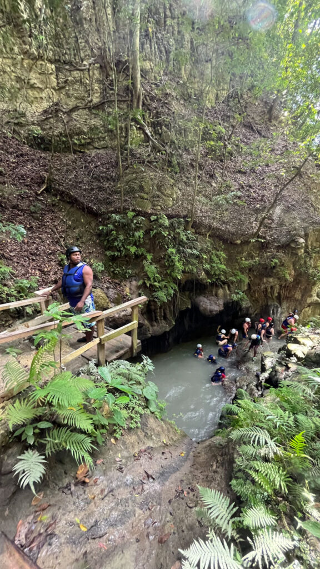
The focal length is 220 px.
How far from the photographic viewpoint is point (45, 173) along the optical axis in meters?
9.18

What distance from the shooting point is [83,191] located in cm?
923

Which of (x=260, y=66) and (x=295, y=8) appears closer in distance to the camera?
(x=295, y=8)

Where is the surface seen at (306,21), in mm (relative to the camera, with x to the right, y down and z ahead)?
(5017, -8962, 7582)

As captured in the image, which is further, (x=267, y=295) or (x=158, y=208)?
(x=267, y=295)

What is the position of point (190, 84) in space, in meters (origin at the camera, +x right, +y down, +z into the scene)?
(1.87, -12.08, 13.44)

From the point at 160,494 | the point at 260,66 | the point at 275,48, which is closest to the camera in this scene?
the point at 160,494

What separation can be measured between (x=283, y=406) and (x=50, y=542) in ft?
11.6

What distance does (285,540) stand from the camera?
1948mm

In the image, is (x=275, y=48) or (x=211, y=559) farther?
(x=275, y=48)

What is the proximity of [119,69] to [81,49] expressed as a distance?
6.37 ft

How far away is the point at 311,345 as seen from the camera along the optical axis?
23.2 ft

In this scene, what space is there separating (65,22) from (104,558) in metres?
17.1

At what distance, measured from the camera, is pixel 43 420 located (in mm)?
2828

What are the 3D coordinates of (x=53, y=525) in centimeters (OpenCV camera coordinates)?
(-111, 251, 231)

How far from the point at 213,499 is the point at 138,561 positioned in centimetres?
94

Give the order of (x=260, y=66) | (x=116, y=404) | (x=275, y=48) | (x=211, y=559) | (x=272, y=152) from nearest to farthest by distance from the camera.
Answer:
1. (x=211, y=559)
2. (x=116, y=404)
3. (x=275, y=48)
4. (x=260, y=66)
5. (x=272, y=152)

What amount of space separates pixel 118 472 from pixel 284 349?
686 cm

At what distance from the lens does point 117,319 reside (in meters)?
7.74

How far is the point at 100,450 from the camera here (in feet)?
10.4

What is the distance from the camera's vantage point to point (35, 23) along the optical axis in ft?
30.8

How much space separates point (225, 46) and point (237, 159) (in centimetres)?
620

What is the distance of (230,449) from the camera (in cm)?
359
